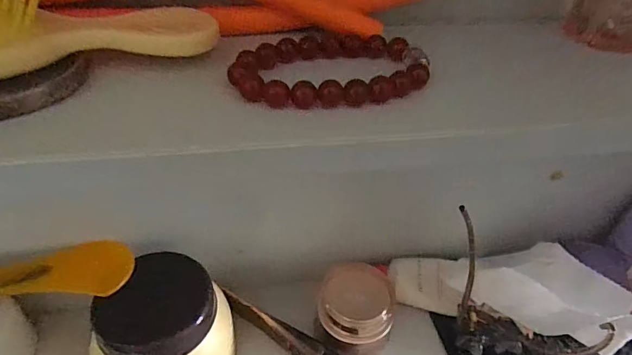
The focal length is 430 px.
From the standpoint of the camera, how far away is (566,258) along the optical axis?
0.999 feet

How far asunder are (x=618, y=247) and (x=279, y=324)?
0.873 ft

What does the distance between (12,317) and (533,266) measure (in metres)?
0.341

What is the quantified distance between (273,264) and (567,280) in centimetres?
20.9

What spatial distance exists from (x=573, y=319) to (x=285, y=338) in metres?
0.173

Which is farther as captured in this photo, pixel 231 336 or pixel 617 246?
pixel 617 246

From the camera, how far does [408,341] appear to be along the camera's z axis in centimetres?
30.4

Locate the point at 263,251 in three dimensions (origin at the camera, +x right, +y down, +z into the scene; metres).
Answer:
(-0.038, 0.054, 0.314)

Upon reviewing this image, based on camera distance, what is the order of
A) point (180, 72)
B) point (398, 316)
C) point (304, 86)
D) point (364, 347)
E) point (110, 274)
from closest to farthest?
1. point (304, 86)
2. point (180, 72)
3. point (110, 274)
4. point (364, 347)
5. point (398, 316)

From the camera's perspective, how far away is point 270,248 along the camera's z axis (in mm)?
316

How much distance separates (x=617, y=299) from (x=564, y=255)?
0.156 ft

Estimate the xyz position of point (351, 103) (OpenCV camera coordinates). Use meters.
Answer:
(0.013, -0.028, 0.163)

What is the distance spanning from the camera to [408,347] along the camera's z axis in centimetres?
30.0

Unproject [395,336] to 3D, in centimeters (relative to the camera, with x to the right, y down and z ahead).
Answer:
(5.6, 11.3, 30.7)

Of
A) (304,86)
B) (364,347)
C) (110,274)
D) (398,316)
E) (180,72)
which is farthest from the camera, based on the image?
(398,316)

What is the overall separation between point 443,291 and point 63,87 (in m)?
0.270

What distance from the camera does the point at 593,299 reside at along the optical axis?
30.9 centimetres

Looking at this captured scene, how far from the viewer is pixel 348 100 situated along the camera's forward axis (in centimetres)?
16.2

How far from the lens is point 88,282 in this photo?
0.247 m

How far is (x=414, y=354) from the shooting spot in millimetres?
296

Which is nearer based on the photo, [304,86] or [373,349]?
[304,86]

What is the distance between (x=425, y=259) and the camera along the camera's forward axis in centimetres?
32.4

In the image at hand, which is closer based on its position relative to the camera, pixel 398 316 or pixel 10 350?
pixel 10 350
